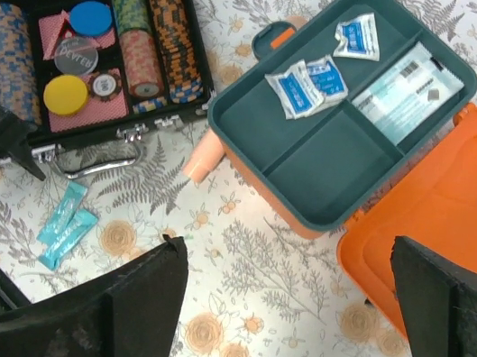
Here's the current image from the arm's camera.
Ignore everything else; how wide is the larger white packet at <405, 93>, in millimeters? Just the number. 59
